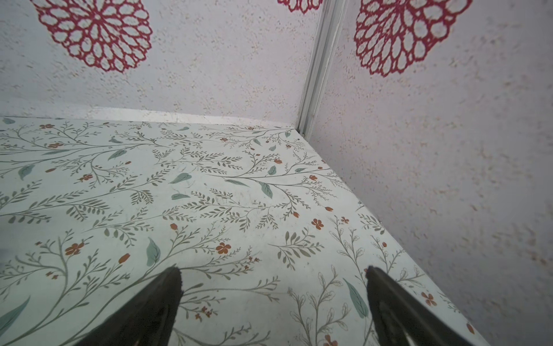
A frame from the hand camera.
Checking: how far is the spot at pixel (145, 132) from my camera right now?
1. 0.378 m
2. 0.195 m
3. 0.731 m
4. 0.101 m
1
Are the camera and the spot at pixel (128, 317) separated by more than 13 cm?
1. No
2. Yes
1
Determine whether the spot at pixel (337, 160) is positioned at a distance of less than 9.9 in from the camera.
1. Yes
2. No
2
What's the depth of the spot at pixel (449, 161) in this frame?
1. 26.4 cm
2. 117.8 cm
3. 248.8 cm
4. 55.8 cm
1
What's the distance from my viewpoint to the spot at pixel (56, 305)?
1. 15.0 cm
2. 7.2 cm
1
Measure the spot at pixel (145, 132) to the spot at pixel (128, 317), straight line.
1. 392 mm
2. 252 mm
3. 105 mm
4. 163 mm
1
